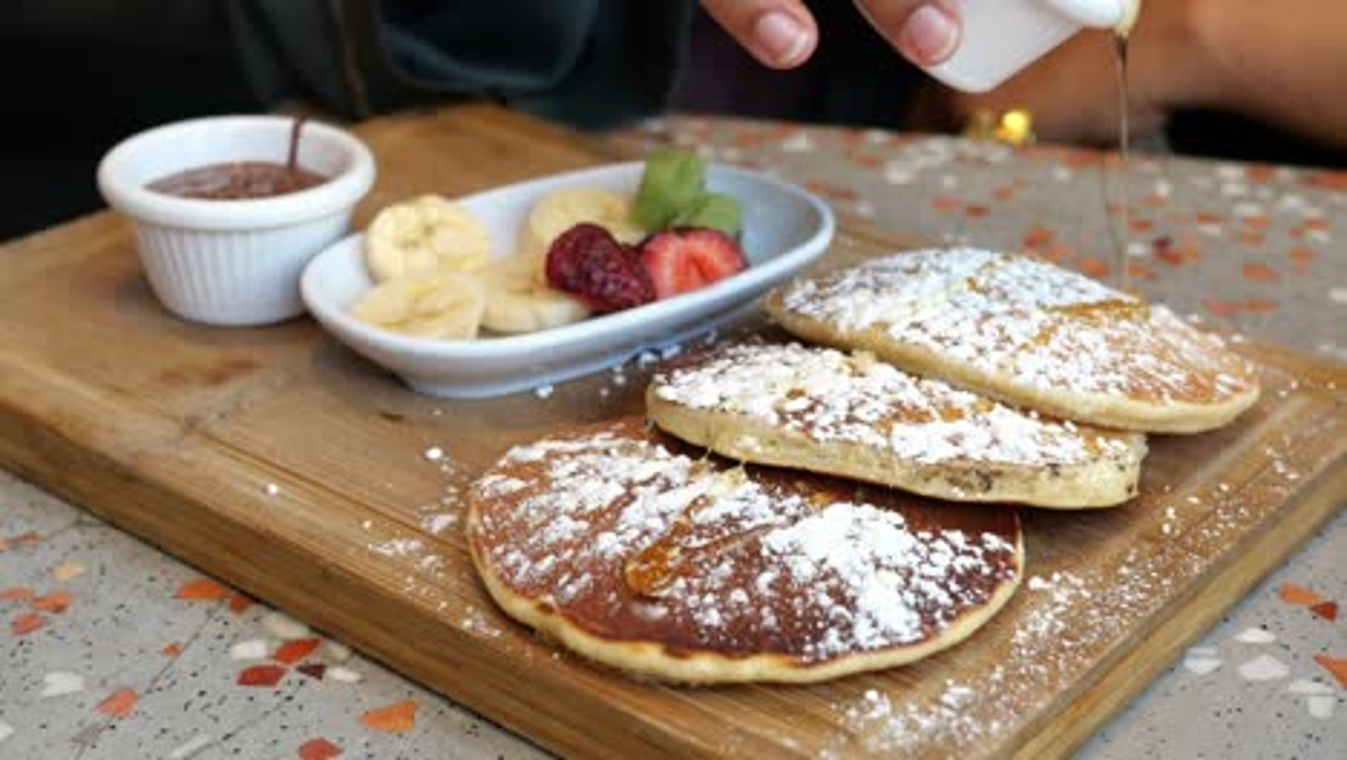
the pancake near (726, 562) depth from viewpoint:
0.565m.
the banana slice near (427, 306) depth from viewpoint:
0.691m.
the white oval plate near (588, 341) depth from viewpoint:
0.666m.
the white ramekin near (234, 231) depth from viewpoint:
0.702m.
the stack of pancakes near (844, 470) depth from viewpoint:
0.589m.
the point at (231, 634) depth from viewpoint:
0.599m.
